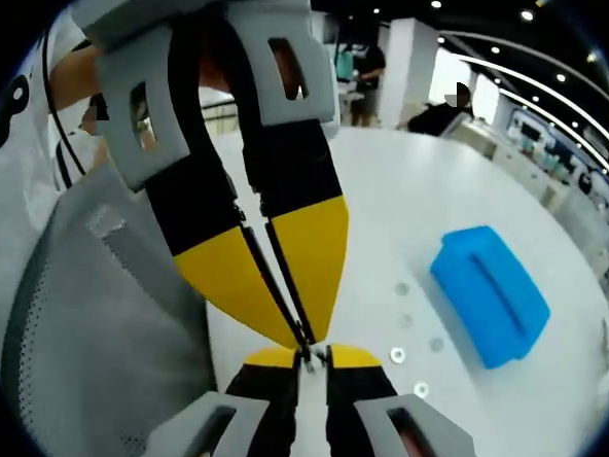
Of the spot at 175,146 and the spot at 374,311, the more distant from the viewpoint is the spot at 374,311.
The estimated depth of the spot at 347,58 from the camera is 124.3 centimeters.
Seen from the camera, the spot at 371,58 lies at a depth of 168.7 centimeters.
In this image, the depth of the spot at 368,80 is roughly 188.1 centimeters.
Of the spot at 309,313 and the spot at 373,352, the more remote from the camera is the spot at 373,352.
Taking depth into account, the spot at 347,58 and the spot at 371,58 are 77.9 centimeters apart.
